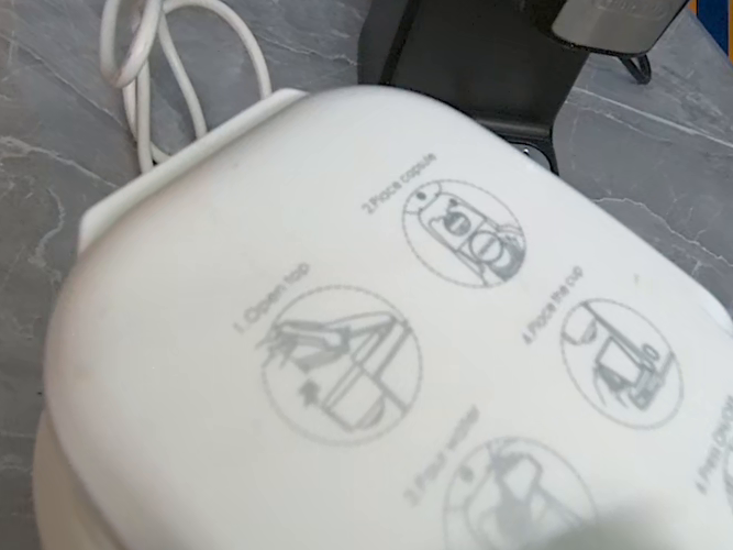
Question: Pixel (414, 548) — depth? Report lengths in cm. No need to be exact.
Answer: 10 centimetres.

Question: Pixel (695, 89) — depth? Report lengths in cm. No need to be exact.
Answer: 57 centimetres.

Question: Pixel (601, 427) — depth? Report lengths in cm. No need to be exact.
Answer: 12 centimetres.

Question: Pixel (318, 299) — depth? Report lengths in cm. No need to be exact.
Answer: 12 centimetres.

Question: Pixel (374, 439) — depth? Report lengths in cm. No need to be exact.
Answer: 11 centimetres.

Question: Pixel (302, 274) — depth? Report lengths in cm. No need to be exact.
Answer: 12 centimetres.

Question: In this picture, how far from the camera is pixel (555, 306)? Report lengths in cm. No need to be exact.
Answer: 13 centimetres.

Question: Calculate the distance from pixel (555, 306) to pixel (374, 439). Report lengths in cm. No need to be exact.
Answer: 4 centimetres.

